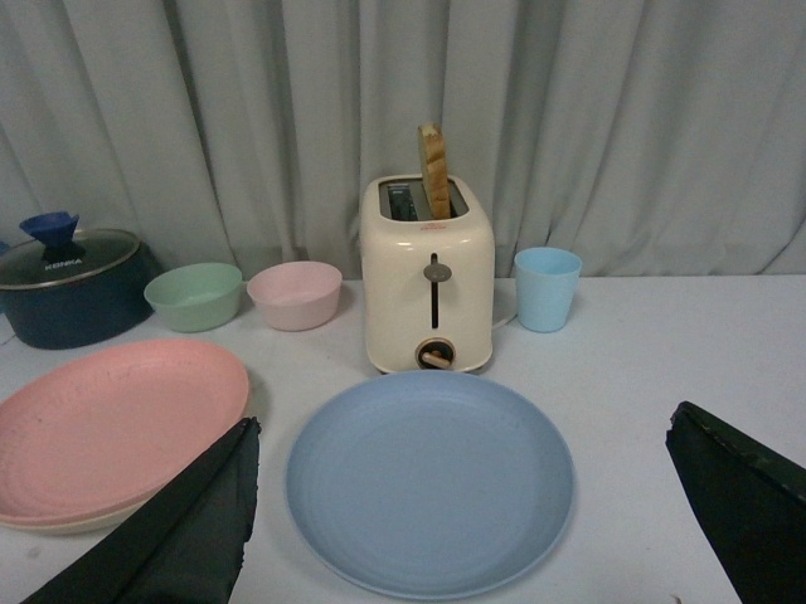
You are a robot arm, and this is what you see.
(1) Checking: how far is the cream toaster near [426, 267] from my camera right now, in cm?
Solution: 44.7
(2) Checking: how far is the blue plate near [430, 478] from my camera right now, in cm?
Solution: 41.1
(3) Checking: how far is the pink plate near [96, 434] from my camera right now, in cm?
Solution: 46.3
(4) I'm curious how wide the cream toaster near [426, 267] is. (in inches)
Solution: 4.9
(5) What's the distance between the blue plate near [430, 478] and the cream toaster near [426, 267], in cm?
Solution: 18.0
